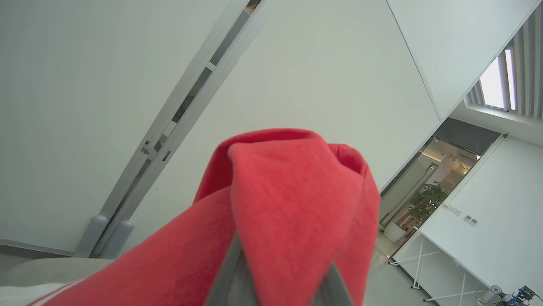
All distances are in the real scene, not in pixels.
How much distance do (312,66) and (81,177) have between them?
0.71m

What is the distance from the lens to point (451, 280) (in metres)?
2.79

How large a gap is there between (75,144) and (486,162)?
4490 mm

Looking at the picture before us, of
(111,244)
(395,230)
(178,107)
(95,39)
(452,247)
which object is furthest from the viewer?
(395,230)

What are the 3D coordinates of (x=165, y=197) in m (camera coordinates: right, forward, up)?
(-0.336, 0.654, -0.144)

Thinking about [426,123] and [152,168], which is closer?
[152,168]

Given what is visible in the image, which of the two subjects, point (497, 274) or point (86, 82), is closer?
point (86, 82)

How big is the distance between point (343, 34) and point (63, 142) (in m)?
0.80

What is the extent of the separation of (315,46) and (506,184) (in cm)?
380.5

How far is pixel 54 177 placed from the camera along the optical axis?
0.50 metres

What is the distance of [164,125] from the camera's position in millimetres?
558

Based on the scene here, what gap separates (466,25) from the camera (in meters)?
0.81

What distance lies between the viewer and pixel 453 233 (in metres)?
2.95

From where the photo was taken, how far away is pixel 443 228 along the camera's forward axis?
3.07 m

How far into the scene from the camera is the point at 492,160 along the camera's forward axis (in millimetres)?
2959

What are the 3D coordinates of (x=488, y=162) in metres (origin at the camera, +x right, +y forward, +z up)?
(3.251, 2.997, -0.160)

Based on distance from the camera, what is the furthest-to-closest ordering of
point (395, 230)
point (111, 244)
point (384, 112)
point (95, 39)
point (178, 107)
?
1. point (395, 230)
2. point (384, 112)
3. point (111, 244)
4. point (178, 107)
5. point (95, 39)

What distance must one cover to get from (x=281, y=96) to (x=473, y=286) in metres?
3.78

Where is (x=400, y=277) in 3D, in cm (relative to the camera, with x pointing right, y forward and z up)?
(202.7, 319.8, -197.8)

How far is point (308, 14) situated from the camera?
55.6 centimetres

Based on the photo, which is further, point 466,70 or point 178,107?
point 466,70

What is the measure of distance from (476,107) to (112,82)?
4.47 metres

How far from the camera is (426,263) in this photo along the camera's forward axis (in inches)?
123.42
